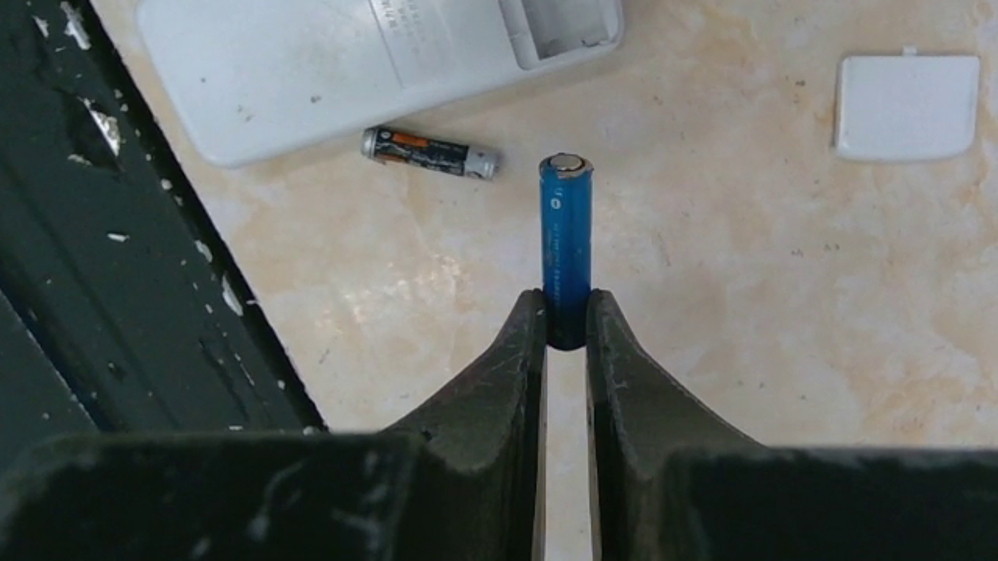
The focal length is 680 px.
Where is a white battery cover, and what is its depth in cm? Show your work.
Pixel: (906, 106)
Endpoints: (904, 161), (909, 49)
Size in the image = √((909 − 904)² + (161 − 49)²) = 112 px
True size ≈ 3.8 cm
Distance from the camera = focal length × true size ÷ size in the image = 680 × 3.8 ÷ 112 = 23.1 cm
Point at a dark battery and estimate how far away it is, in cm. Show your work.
Pixel: (431, 151)
Endpoints: (361, 139), (498, 166)
Size in the image = √((498 − 361)² + (166 − 139)²) = 140 px
True size ≈ 4.2 cm
Distance from the camera = focal length × true size ÷ size in the image = 680 × 4.2 ÷ 140 = 20.4 cm
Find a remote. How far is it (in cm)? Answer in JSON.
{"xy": [350, 22], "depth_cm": 18.9}
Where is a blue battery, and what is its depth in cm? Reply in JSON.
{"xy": [565, 232], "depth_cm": 13.3}
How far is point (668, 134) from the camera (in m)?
0.226
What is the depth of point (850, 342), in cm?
25.8
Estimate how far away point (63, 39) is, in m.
0.197
